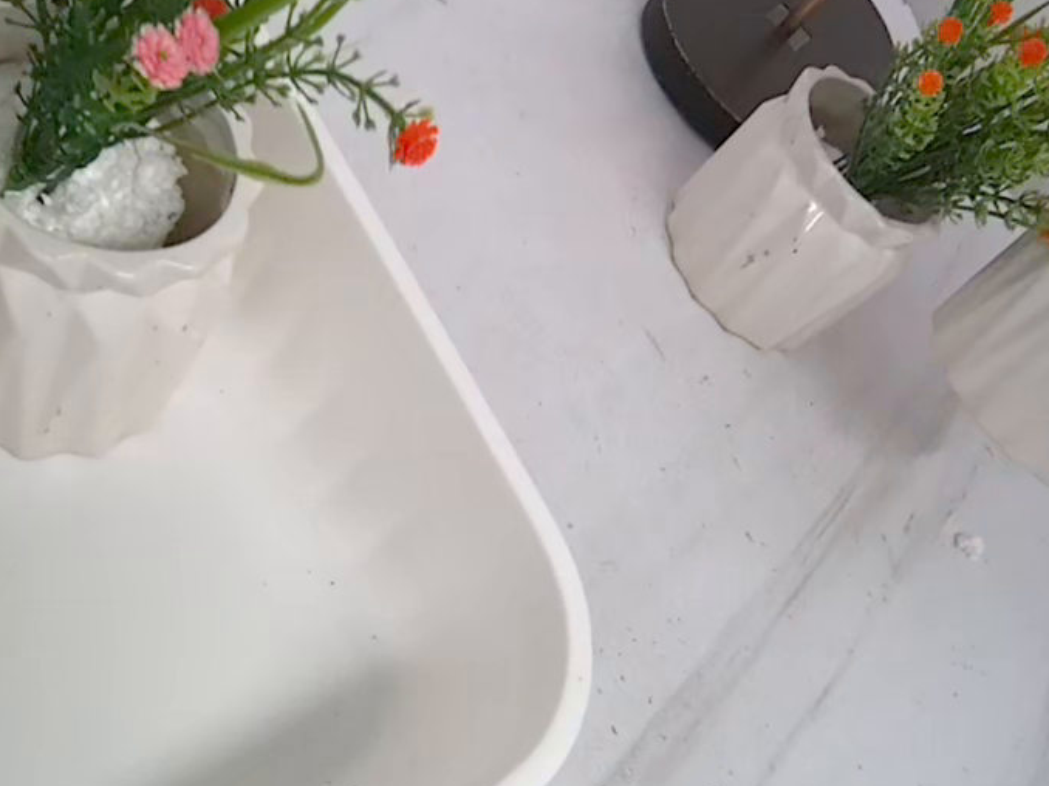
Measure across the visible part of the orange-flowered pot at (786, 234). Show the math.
Physical span ≈ 8.6 cm
Opposite edges: (731, 138), (876, 292)
Span in the image = √((876 − 731)² + (292 − 138)²) = 212 px
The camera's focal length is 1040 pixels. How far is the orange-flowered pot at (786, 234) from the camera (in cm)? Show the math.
Distance from the camera = focal length × physical span / span in the image = 1040 × 8.6 / 212 = 42.2 cm
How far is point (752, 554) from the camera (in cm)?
42.4
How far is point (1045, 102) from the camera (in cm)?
37.2
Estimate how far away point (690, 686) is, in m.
0.380
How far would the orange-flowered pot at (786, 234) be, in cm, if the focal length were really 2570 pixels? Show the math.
Distance from the camera = focal length × physical span / span in the image = 2570 × 8.6 / 212 = 104.3 cm
